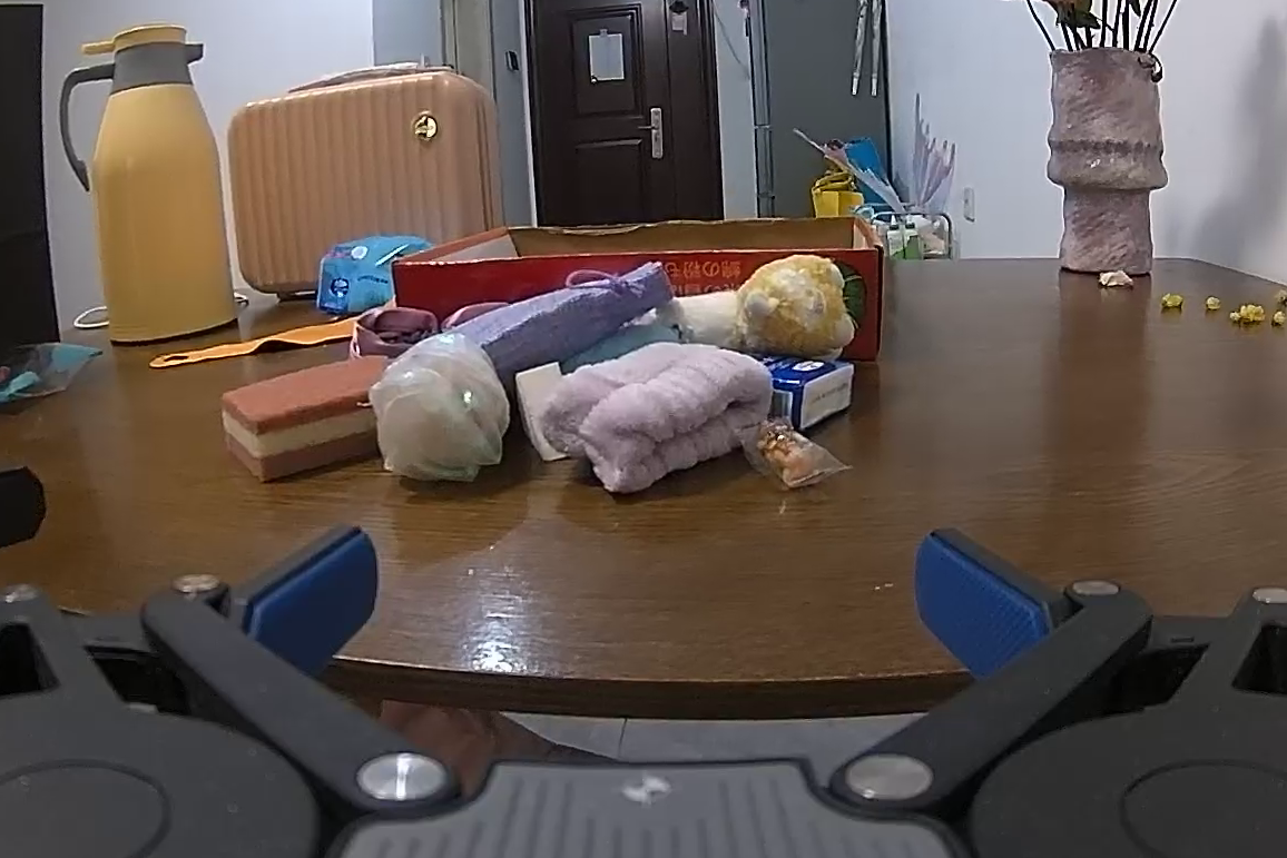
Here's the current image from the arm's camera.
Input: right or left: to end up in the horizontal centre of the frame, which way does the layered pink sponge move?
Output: right
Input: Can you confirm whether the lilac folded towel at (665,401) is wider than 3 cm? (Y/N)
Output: Y
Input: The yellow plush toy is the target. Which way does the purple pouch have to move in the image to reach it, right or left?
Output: right
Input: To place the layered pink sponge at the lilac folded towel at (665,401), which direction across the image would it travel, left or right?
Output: right
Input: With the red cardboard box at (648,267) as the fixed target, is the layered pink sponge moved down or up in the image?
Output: up
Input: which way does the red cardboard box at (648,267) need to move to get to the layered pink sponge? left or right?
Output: left
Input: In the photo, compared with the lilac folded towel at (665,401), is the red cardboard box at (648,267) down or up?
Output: up
